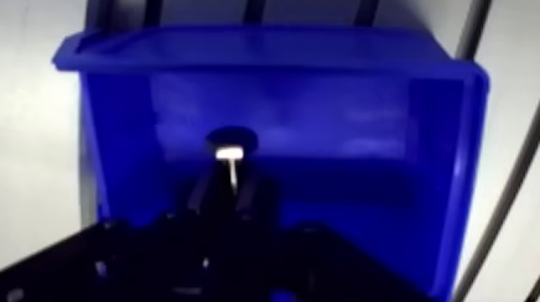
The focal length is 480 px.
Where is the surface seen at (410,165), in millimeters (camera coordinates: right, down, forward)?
(69, 7, 228)

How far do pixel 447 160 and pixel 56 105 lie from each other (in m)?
0.196

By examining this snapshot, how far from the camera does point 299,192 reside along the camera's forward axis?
24.4cm

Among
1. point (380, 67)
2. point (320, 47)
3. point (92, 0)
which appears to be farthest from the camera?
point (92, 0)

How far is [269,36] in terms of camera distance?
0.190 metres

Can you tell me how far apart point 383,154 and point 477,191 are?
56 millimetres

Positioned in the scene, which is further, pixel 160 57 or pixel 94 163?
pixel 94 163

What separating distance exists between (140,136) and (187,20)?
0.208 ft

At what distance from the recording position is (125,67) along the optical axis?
0.163 m

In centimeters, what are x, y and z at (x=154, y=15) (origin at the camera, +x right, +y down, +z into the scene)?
(-5.9, -6.7, 22.6)

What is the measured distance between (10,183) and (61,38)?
0.350 ft

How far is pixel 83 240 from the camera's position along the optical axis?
0.126 m

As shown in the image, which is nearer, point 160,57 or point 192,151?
point 160,57

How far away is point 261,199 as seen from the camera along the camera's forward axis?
0.500 feet

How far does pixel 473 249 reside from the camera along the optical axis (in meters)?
0.246

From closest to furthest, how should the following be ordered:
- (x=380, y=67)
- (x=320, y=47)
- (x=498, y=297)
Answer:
(x=380, y=67), (x=320, y=47), (x=498, y=297)

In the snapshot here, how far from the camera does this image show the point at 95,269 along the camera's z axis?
12.4 centimetres

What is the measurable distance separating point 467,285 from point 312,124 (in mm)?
142

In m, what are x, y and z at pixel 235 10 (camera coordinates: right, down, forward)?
(-0.016, -0.065, 0.214)

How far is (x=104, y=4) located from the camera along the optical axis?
21.8cm

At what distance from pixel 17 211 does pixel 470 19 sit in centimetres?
28.6

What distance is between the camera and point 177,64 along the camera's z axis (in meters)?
0.154

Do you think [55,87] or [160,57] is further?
[55,87]
